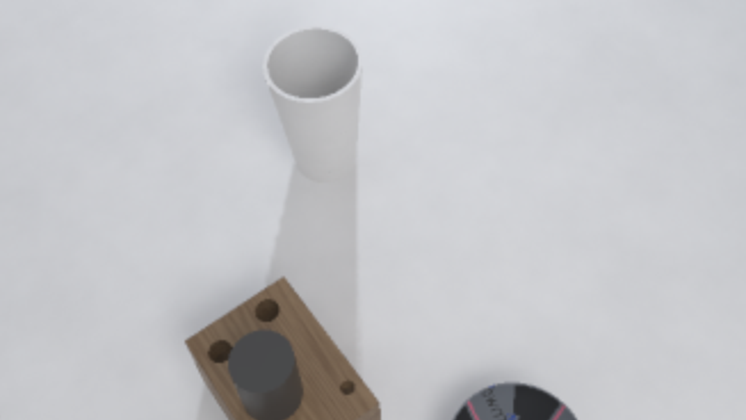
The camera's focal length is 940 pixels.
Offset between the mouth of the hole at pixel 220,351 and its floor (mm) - 18 mm
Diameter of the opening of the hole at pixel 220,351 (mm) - 14 mm
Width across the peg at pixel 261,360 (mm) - 35 mm
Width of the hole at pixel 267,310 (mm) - 15 mm
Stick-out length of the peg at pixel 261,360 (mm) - 48 mm
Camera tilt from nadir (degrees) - 31 deg
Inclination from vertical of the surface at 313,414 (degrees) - 89 deg
